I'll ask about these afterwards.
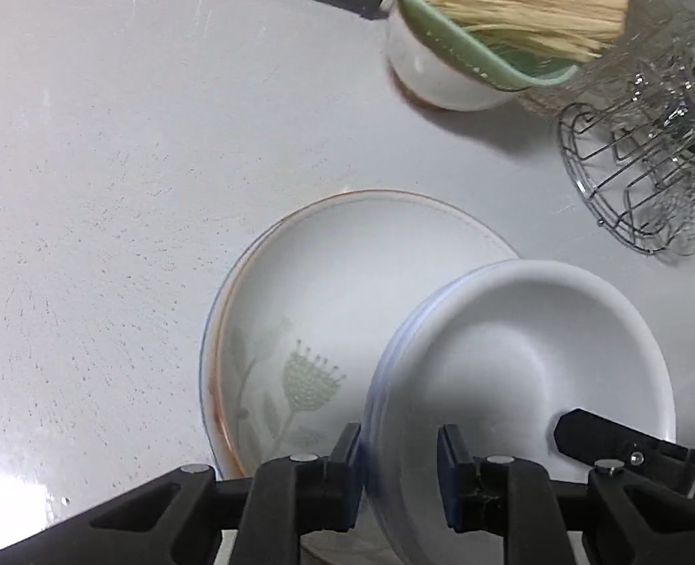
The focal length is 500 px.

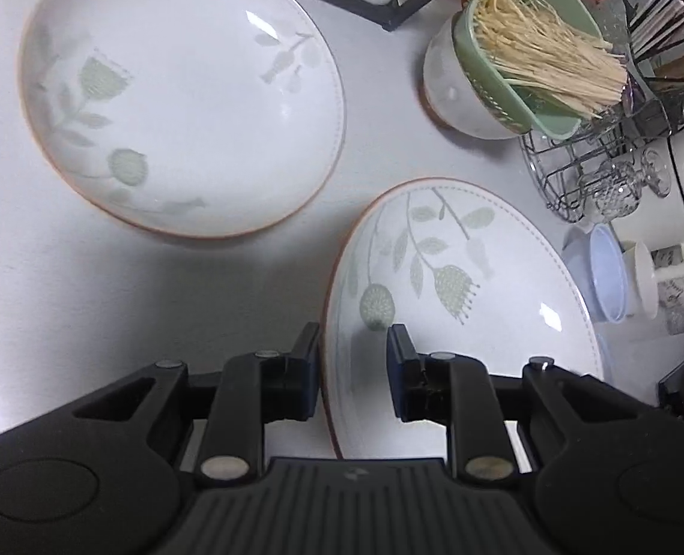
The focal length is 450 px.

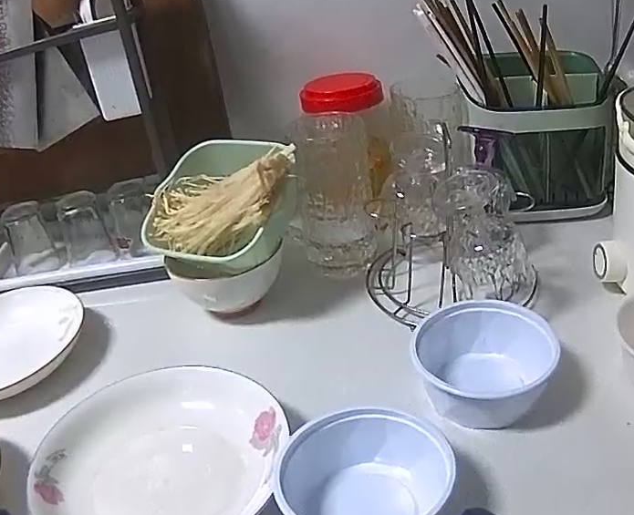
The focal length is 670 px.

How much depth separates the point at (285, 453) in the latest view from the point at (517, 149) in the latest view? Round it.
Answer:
about 0.27 m
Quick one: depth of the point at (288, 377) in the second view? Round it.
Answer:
about 0.11 m
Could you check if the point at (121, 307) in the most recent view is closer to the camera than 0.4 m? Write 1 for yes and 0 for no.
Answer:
0
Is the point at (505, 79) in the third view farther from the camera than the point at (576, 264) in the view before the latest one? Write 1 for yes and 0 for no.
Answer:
1
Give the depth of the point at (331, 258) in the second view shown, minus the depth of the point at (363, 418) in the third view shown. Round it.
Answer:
-0.19 m
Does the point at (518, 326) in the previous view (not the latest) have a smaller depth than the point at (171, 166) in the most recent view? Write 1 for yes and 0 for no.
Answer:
1
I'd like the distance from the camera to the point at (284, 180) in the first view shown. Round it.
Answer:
about 0.29 m
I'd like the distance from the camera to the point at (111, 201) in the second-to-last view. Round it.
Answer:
about 0.17 m
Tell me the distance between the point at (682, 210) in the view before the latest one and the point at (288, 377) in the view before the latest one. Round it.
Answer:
about 0.64 m
